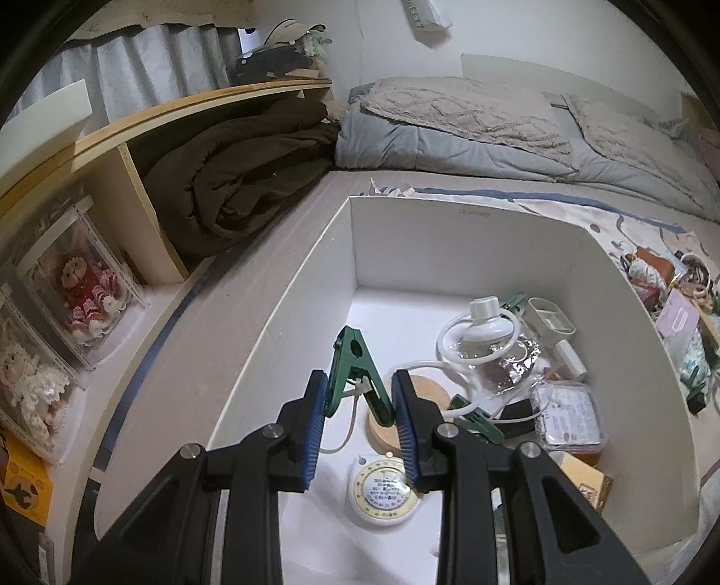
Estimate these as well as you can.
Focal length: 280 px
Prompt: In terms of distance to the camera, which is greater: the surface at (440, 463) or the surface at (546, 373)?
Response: surface at (546, 373)

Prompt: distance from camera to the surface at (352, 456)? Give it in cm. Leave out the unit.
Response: 18.9

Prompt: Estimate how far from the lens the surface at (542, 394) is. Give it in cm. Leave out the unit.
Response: 18.5

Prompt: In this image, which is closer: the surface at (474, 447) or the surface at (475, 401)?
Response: surface at (474, 447)

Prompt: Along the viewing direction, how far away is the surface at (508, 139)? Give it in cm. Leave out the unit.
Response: 60.4

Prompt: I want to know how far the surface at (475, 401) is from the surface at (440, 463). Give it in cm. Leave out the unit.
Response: 16.6

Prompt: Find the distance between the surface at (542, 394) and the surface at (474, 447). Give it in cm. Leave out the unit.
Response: 17.0

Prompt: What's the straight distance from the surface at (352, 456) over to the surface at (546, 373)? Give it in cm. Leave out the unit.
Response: 19.2

